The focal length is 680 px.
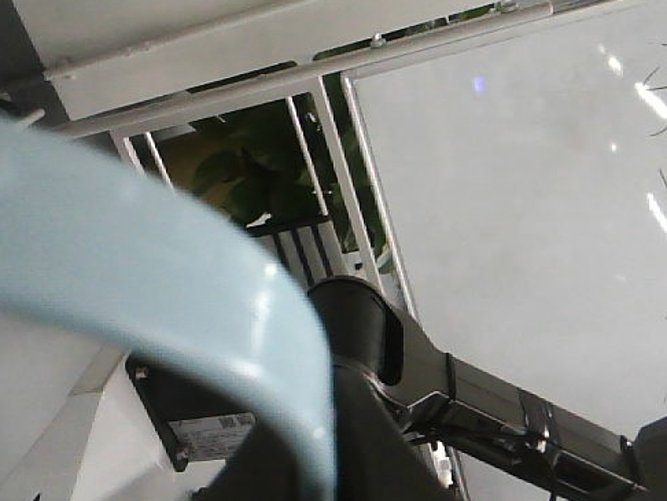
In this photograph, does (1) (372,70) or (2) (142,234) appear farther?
(1) (372,70)

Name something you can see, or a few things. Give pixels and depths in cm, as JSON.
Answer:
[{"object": "handle", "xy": [103, 249], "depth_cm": 6.4}]

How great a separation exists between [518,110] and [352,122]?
274mm

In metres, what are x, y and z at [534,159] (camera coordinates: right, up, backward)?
(0.331, 0.149, -1.110)

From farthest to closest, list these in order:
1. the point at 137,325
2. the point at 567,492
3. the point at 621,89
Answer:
the point at 621,89 → the point at 567,492 → the point at 137,325

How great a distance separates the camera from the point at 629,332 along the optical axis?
1.196 metres

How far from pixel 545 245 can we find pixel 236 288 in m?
1.160

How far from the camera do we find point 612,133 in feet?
3.512

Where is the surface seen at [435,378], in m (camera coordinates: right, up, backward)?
(0.068, -0.084, -0.443)

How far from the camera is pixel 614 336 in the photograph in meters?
1.203

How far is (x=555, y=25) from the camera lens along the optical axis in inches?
40.49

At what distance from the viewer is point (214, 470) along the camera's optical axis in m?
0.558

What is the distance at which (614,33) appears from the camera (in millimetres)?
1011

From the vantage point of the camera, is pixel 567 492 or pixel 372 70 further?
pixel 372 70

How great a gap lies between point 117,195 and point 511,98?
3.573ft

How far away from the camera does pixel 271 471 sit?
82mm

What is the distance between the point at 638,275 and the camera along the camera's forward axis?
3.792ft

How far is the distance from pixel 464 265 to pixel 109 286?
3.796ft
